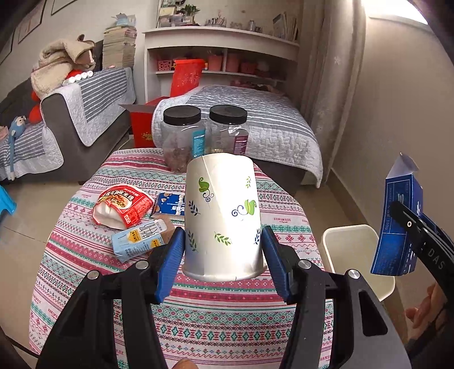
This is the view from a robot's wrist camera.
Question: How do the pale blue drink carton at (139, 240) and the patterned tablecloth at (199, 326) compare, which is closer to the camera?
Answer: It looks like the patterned tablecloth is nearer.

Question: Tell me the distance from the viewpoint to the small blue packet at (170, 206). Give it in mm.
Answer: Roughly 349 mm from the viewpoint.

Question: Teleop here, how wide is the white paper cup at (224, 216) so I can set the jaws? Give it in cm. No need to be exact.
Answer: It measures about 5 cm.

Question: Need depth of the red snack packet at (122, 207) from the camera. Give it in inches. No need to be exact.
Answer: 11 in.

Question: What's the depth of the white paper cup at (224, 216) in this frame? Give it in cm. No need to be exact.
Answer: 10 cm from the camera.

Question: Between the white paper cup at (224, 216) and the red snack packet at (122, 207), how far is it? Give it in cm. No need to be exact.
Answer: roughly 27 cm

